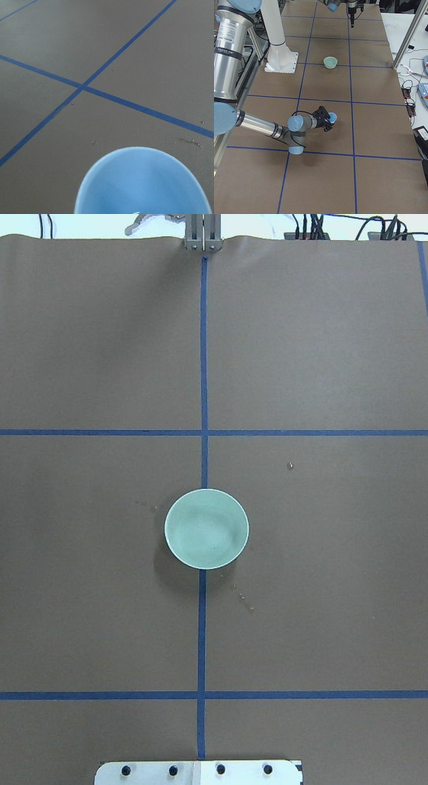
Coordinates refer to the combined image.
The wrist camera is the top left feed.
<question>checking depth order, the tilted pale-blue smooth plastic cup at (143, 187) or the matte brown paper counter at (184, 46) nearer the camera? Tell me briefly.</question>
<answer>Closer: the tilted pale-blue smooth plastic cup</answer>
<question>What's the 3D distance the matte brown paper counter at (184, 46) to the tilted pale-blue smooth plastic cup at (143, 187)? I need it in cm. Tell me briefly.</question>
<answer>Around 31.1 cm, point to point.</answer>
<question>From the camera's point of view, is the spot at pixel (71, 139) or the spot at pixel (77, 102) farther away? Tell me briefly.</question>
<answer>Probably the spot at pixel (77, 102).</answer>
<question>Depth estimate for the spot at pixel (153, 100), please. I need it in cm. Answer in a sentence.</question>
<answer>The depth is 33.5 cm.</answer>
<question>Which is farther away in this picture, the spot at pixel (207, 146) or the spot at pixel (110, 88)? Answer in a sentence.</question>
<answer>The spot at pixel (110, 88), it's more distant.</answer>
